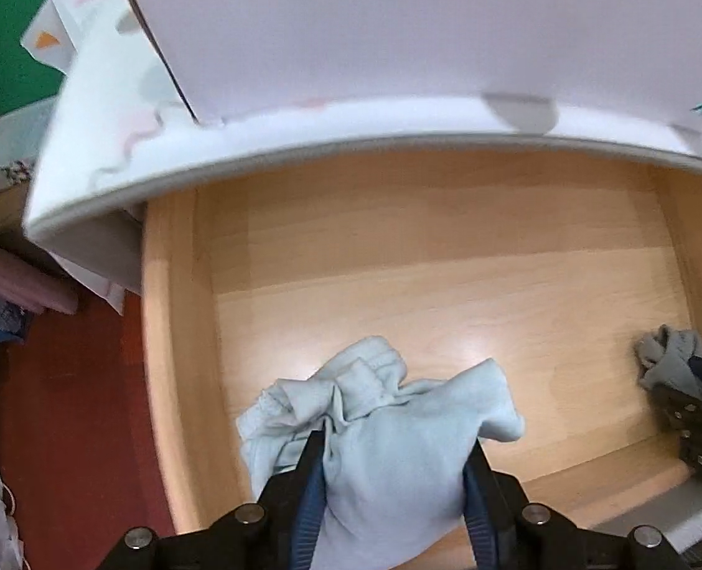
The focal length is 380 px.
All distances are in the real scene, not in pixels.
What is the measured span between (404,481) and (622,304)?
0.24 m

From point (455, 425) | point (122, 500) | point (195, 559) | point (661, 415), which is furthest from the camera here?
point (122, 500)

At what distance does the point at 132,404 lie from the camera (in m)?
0.61

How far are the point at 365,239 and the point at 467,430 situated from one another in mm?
167

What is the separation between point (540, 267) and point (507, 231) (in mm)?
34

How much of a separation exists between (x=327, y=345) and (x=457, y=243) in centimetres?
10.8

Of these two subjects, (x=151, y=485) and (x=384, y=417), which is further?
(x=151, y=485)

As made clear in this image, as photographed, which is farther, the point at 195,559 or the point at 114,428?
the point at 114,428

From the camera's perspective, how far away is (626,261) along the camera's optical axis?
9.65 inches

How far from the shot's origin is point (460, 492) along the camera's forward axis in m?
0.09

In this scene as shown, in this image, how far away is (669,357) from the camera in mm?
183

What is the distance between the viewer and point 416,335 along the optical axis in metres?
0.23

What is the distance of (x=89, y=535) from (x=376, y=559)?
82.7cm

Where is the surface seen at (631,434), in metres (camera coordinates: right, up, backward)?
(0.206, -0.103, -0.209)

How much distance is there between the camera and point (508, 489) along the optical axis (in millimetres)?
78

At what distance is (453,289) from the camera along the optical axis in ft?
0.79

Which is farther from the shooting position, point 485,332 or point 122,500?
point 122,500

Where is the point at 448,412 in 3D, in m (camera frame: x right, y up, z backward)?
(0.028, -0.037, -0.103)

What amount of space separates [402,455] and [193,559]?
62 millimetres

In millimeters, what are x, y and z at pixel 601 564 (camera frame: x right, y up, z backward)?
(50, -55, -49)

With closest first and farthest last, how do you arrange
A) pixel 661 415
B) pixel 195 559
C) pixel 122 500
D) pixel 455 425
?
pixel 195 559 → pixel 455 425 → pixel 661 415 → pixel 122 500

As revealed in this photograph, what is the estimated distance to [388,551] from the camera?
98 millimetres

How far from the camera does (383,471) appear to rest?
9.6 cm
